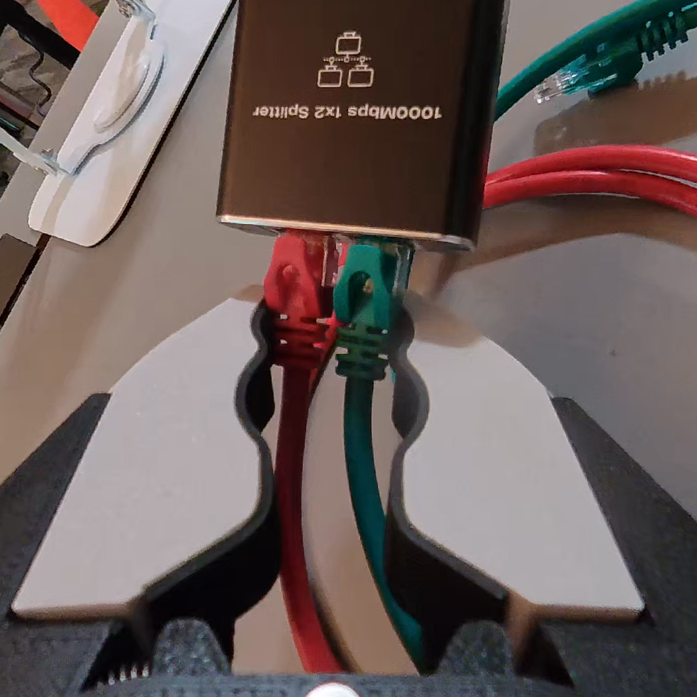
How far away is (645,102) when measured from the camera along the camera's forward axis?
156 millimetres

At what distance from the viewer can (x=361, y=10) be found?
104mm

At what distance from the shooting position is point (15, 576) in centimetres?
6.6

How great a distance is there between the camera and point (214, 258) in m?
0.26

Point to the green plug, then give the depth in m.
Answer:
(366, 300), 0.114 m

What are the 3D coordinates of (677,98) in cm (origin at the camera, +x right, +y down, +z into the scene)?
(8.7, -6.7, 15.1)

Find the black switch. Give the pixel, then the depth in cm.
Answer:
(362,72), 10.4 cm

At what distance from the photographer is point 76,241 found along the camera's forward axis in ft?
1.20

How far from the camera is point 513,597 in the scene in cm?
6.5

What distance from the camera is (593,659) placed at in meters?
0.06

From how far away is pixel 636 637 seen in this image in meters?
0.06

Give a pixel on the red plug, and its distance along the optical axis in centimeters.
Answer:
(294,293), 11.7 centimeters

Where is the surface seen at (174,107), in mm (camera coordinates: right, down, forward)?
(-107, -149, 346)
